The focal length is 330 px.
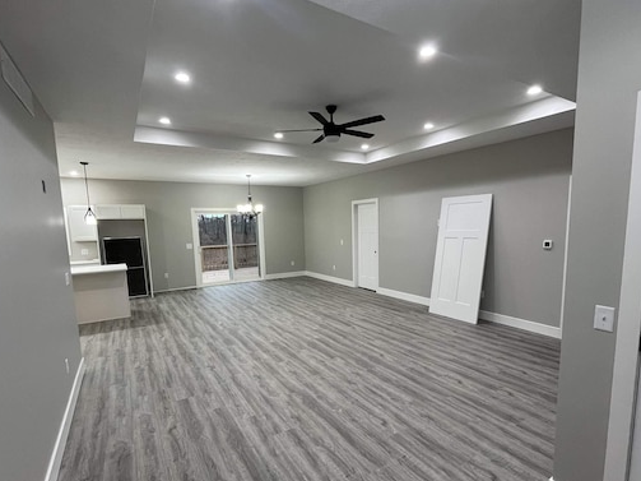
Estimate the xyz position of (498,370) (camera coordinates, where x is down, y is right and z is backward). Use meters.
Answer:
(1.35, 1.84, -3.26)

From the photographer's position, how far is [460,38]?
219 cm

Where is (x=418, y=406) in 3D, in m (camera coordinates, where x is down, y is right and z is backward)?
(1.41, 0.83, -2.66)

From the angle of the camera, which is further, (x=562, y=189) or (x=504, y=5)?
(x=562, y=189)

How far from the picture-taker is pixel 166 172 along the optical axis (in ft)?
22.5

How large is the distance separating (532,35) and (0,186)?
10.4 feet

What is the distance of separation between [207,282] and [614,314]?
28.3 ft

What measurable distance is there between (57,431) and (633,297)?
346 centimetres

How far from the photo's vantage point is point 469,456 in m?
2.06

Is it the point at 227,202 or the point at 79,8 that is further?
the point at 227,202

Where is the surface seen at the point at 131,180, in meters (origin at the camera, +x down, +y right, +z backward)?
(-1.30, -4.24, -7.68)

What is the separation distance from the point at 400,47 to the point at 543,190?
9.86 ft

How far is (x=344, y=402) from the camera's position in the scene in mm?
2766

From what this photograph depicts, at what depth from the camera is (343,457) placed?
2.09 meters

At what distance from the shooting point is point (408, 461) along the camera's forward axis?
2031mm

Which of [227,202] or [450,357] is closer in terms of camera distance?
[450,357]

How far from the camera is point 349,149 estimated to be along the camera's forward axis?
6110 millimetres

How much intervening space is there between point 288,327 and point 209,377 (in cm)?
173

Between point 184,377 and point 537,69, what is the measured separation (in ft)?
13.8

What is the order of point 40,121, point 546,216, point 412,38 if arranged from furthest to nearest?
point 546,216
point 40,121
point 412,38

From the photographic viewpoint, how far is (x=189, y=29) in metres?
2.40

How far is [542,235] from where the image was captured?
4393 mm

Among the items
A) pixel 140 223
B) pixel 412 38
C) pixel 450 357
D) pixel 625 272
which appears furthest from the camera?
pixel 140 223
